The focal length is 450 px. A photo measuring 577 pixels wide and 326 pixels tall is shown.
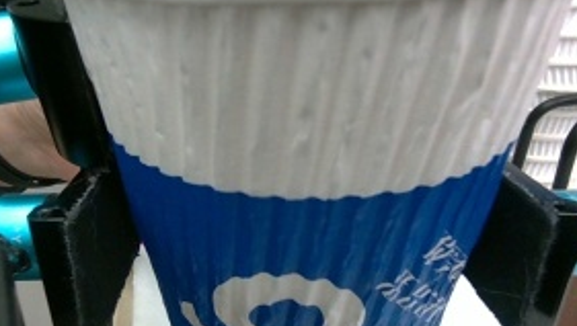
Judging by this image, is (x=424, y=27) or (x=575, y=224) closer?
(x=424, y=27)

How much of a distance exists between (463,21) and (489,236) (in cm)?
5.7

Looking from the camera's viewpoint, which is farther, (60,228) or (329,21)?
(60,228)

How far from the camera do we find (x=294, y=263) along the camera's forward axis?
6.7 centimetres

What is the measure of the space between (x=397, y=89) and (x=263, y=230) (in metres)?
0.03

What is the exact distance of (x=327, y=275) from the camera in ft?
0.23

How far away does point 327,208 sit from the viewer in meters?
0.06

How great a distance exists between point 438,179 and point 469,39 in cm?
2.0

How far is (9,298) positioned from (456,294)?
0.955 ft

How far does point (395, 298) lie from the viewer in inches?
2.94

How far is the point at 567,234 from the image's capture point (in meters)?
0.08

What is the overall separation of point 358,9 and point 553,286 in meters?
0.07

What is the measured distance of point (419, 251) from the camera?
0.232 ft

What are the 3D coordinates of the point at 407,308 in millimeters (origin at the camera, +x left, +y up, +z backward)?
(-20, -25, -77)

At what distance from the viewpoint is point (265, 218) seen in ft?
0.21

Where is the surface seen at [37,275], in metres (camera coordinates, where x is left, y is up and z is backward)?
(0.046, -0.021, -0.078)

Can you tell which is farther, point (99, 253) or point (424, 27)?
point (99, 253)

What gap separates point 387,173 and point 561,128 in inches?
9.91

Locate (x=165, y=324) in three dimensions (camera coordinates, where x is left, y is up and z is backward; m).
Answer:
(0.080, -0.106, -0.280)

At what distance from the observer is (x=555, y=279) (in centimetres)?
8.2

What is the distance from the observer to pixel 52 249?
74mm
